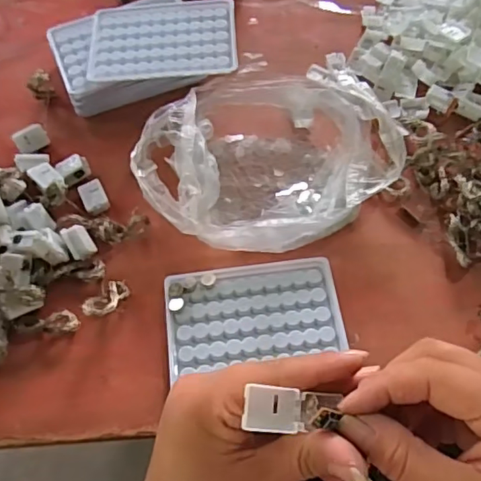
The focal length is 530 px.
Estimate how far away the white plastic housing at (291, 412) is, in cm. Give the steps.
Edges: (244, 406), (341, 416)
Physical size ≈ 4.4 cm
Size in the image = √((341 - 244)² + (416 - 406)²) = 98 px
Distance = focal length · physical size / size in the image = 530 · 4.4 / 98 = 23.8 cm
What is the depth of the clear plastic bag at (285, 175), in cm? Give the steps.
Edges: (129, 165), (404, 165)
Physical size ≈ 23.6 cm
Size in the image = 404 - 129 = 275 px
Distance = focal length · physical size / size in the image = 530 · 23.6 / 275 = 45.5 cm
